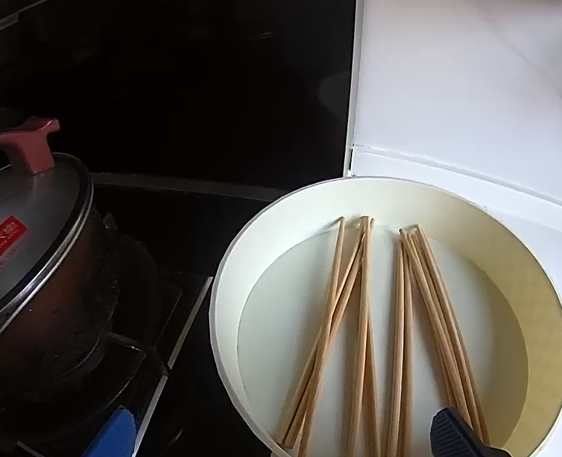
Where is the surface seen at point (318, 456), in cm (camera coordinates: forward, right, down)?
(21.8, 2.6, 15.4)

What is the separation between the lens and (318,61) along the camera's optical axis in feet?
1.091

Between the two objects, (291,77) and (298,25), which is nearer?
(298,25)

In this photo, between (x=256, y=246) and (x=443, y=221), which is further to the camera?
(x=443, y=221)

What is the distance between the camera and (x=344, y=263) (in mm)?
344

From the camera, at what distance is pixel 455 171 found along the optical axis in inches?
17.49

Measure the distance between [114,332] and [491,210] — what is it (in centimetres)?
47.0

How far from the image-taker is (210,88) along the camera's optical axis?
38.1 centimetres

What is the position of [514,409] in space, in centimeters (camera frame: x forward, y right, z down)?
(23.3, 19.4, 13.7)

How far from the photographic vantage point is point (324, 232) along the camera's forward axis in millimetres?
374

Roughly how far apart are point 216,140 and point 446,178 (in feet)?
0.959

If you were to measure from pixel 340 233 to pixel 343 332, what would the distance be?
109 mm

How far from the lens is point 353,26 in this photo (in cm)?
29.9

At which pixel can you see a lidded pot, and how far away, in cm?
(0, 276), 16.9 cm

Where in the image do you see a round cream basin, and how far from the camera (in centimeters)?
[555,325], 24.2 centimeters

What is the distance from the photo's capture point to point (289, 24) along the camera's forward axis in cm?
31.3

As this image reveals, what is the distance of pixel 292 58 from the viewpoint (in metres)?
0.336

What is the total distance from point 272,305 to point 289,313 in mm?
16

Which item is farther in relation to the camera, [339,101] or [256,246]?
[339,101]
